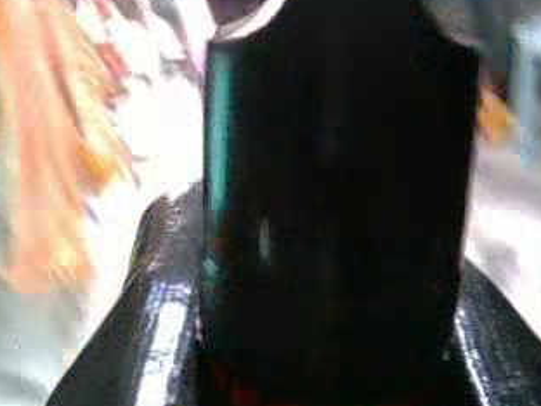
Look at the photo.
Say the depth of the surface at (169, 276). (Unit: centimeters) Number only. 7.0
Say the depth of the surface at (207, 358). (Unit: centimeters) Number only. 6.3
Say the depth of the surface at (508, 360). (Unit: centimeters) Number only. 6.4
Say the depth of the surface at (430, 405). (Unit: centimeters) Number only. 6.3
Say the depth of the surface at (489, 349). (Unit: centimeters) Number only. 6.4
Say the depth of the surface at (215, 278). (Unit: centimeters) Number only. 6.1
